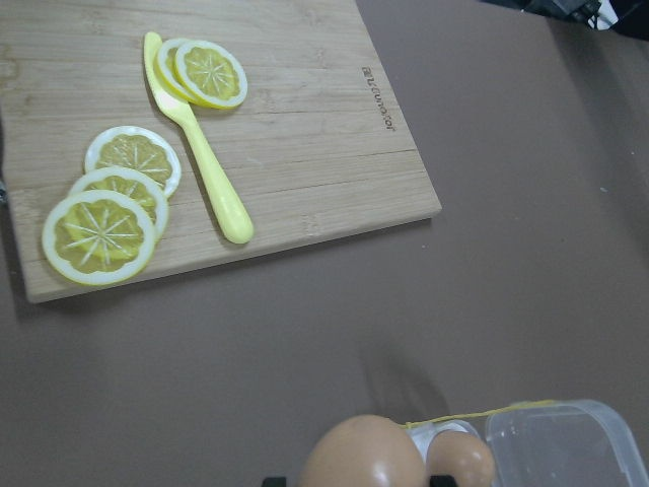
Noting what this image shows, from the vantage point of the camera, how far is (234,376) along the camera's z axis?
1.007ft

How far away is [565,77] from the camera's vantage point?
0.690 m

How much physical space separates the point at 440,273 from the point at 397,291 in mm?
56

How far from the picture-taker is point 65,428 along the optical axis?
0.253 m

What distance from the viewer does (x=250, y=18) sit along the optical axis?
407 mm

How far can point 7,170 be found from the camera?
271 mm

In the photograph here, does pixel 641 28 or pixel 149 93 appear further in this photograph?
pixel 641 28

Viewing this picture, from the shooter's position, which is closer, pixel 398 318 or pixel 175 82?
pixel 175 82

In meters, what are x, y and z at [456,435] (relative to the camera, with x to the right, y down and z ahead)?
(0.089, 0.128, 0.320)

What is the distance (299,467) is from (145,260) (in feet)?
0.540

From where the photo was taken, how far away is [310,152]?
0.384m

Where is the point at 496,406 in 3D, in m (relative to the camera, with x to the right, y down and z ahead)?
(0.147, 0.137, 0.403)

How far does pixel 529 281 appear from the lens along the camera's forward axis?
485mm

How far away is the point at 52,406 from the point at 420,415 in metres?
0.250

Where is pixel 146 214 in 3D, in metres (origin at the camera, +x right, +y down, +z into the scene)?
(-0.109, -0.019, 0.290)

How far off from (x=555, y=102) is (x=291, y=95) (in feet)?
1.417

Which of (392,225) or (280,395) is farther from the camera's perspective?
(392,225)

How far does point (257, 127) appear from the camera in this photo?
1.206 feet

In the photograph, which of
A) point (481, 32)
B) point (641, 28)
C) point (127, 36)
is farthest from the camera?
point (641, 28)

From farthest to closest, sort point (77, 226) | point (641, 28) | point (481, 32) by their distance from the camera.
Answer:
point (641, 28) → point (481, 32) → point (77, 226)

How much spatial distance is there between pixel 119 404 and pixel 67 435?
29mm

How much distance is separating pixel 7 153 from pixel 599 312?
564 mm

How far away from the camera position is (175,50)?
34.6 cm
